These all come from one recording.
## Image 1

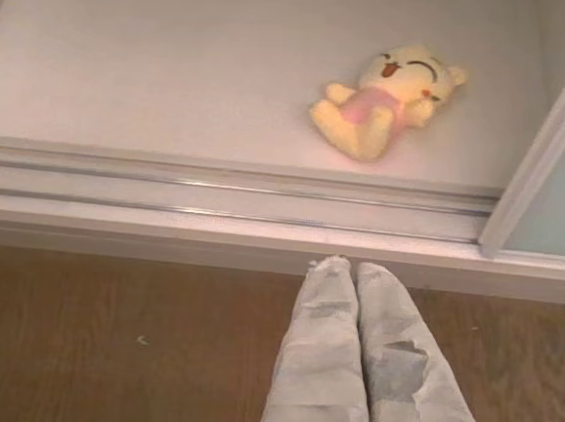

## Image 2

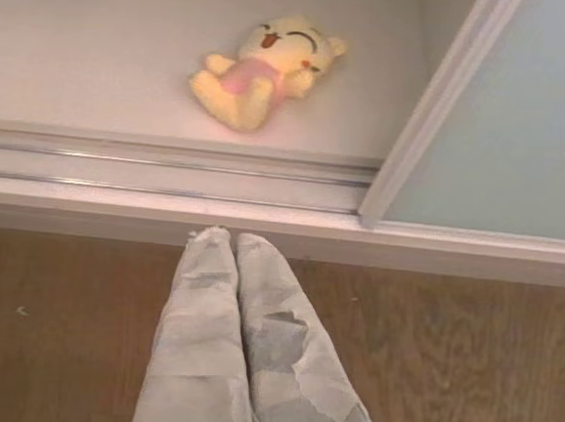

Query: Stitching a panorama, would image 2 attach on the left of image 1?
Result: No.
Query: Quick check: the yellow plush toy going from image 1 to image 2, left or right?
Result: Left.
